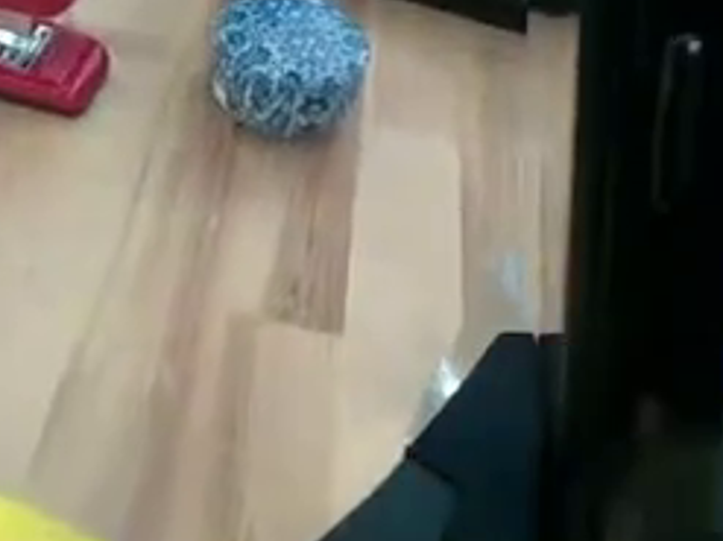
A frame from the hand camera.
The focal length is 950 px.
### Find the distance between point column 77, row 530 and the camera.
approx. 29.9 cm

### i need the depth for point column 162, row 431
approx. 32.6 cm

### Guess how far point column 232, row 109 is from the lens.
approx. 41.7 cm

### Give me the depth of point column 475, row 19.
approx. 53.5 cm

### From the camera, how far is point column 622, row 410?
approx. 7.5 cm

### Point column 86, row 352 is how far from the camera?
approx. 33.9 cm

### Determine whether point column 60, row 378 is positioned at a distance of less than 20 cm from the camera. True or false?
false

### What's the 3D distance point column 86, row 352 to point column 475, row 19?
approx. 30.5 cm

